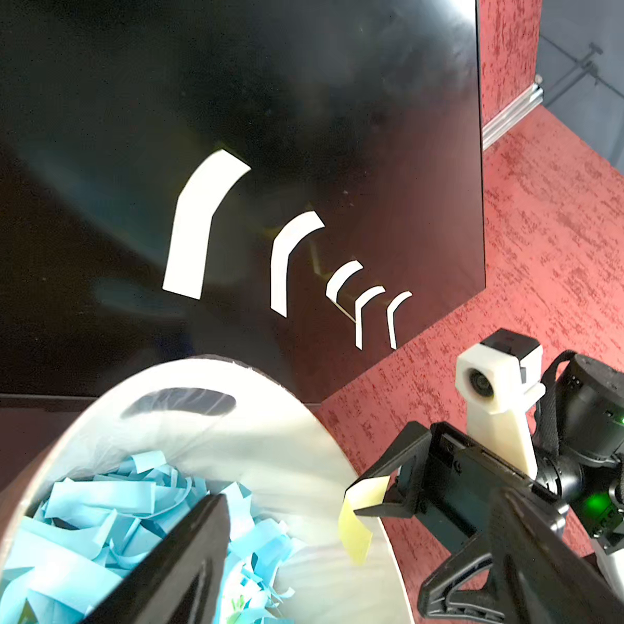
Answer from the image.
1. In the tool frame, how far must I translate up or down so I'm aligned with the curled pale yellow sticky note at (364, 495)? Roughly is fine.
12 centimetres down.
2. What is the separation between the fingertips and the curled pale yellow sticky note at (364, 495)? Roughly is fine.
About 15 centimetres.
